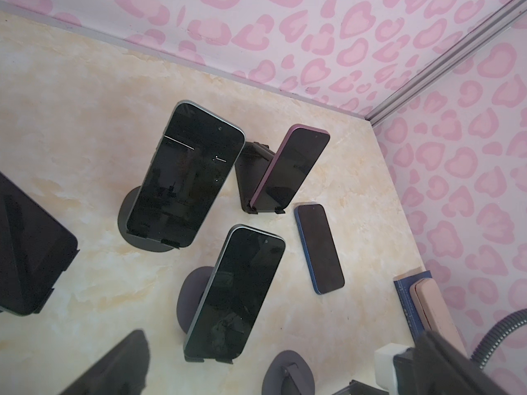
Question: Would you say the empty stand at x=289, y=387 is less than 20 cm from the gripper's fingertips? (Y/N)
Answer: N.

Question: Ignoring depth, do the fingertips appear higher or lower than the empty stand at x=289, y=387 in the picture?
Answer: Higher.

